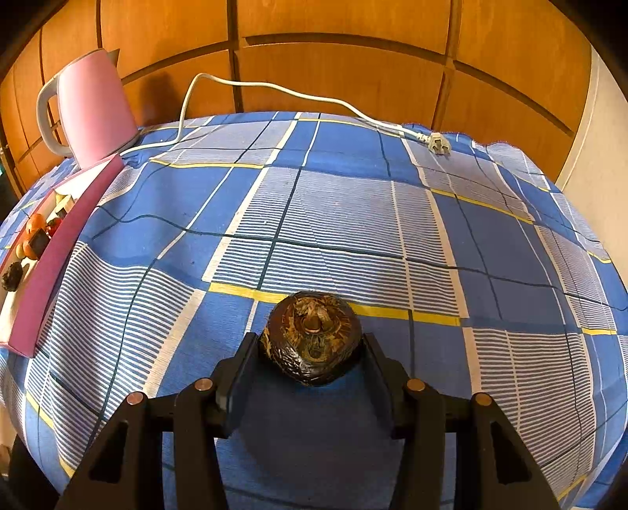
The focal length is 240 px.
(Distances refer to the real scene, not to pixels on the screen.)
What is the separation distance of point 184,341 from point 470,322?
17.7 centimetres

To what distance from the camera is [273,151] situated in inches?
10.30

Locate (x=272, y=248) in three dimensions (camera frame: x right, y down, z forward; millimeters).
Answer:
(-26, -18, 167)

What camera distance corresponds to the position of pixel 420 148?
295mm

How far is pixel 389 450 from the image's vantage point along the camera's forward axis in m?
0.087

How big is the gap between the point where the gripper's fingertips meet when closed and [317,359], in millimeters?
33

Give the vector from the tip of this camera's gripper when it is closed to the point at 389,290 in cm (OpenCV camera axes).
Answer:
(4.9, -2.6, 1.8)

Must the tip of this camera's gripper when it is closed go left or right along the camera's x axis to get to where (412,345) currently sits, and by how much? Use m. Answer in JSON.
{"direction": "right", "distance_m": 0.057}

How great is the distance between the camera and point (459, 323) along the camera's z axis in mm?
131

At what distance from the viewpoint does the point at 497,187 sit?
24.9cm

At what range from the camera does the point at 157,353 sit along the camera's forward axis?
11.3 centimetres

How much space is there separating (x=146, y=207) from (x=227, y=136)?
0.176m

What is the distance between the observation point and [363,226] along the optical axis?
0.183m

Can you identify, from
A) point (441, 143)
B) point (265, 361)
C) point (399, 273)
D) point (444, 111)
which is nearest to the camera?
point (265, 361)

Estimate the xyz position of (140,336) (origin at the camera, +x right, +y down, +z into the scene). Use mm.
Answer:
(-104, 38, 118)

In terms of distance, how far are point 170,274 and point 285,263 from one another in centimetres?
8.2

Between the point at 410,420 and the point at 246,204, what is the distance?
0.637ft

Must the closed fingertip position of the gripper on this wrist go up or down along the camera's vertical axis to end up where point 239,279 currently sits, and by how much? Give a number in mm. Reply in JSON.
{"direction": "up", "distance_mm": 33}

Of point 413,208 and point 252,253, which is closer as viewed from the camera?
point 252,253

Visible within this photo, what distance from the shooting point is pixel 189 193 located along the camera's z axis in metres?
0.210

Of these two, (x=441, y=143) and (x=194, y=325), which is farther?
(x=441, y=143)

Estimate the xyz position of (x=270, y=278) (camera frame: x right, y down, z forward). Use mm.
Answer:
(-25, 3, 152)

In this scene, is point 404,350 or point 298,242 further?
point 298,242

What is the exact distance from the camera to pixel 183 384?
0.104m

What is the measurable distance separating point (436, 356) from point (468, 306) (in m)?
0.049

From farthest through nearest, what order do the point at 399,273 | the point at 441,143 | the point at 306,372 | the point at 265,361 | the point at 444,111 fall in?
the point at 444,111, the point at 441,143, the point at 399,273, the point at 265,361, the point at 306,372

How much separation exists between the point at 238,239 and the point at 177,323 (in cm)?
7.6
